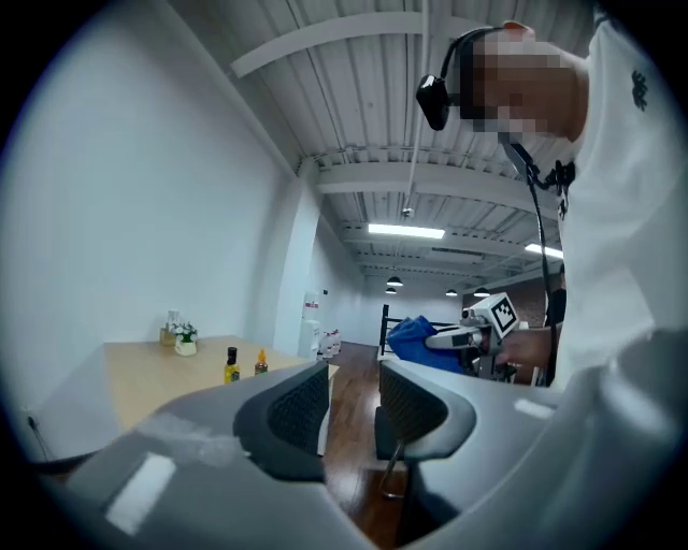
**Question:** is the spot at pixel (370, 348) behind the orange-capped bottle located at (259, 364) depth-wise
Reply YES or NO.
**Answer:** YES

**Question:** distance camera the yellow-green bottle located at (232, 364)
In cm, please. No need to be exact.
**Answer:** 45cm

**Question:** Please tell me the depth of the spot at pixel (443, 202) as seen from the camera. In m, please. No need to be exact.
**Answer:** 2.28m

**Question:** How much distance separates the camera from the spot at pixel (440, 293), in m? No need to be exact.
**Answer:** 4.50m

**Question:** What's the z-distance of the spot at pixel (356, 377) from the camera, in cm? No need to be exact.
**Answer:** 233cm

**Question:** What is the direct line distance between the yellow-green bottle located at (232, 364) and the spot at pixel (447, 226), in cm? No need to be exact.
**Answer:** 368cm

